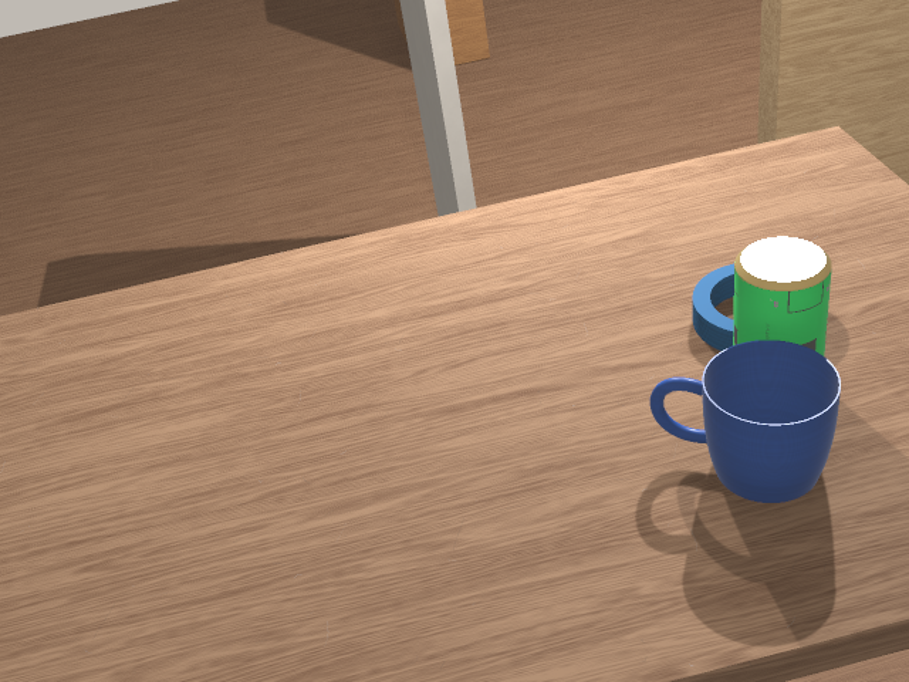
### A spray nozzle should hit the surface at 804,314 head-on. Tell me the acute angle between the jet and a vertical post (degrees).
90°

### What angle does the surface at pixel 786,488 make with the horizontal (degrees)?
79°

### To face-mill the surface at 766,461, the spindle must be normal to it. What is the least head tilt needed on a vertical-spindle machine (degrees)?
87°

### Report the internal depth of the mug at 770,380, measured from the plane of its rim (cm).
8 cm

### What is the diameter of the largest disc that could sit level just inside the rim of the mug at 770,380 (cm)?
9 cm

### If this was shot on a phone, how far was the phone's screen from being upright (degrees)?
37°

